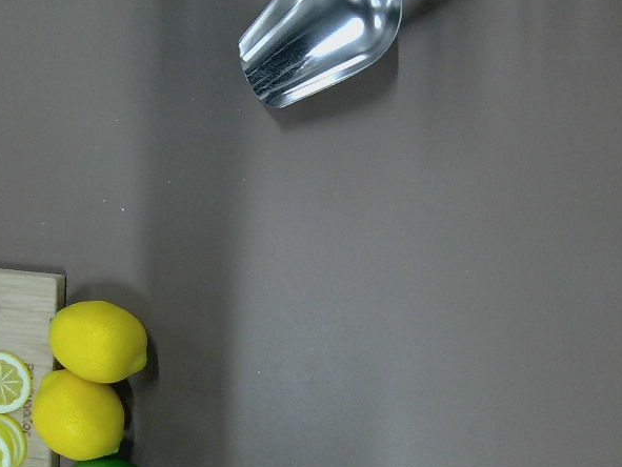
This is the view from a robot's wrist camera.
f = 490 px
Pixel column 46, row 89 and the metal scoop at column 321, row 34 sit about 27 centimeters from each other.
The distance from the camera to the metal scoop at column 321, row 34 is 40 centimeters.
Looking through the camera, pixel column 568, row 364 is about 44 centimeters away.
